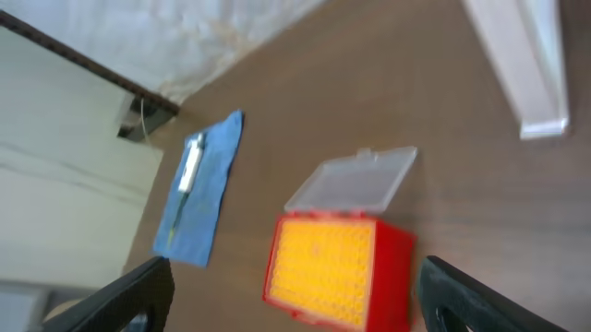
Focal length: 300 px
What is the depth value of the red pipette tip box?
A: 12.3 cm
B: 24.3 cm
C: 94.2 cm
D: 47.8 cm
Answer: B: 24.3 cm
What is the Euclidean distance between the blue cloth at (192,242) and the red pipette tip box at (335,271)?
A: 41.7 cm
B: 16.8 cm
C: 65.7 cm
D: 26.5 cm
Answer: A: 41.7 cm
